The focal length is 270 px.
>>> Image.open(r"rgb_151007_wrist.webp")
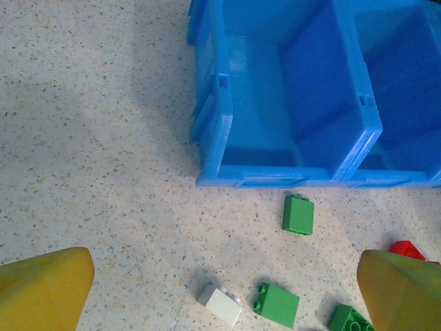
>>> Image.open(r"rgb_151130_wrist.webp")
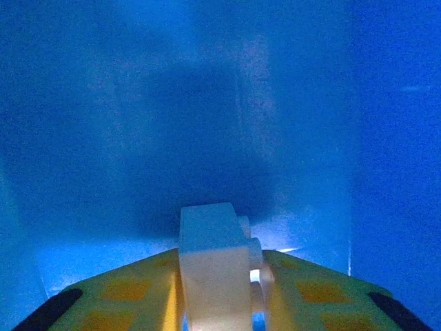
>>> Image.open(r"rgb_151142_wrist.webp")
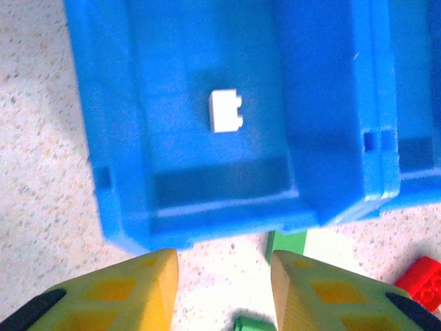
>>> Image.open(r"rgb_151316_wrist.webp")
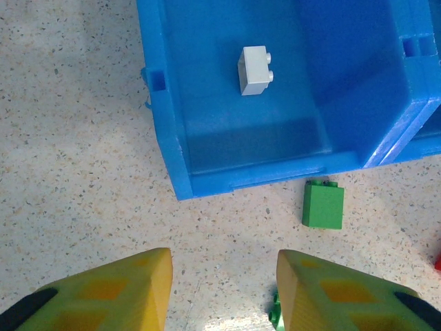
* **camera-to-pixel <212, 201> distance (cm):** 24.8
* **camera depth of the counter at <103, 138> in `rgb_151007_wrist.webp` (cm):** 28.1
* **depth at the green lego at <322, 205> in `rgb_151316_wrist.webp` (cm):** 24.1
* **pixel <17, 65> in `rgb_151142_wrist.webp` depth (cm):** 22.4
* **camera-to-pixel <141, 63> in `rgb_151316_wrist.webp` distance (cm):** 25.0
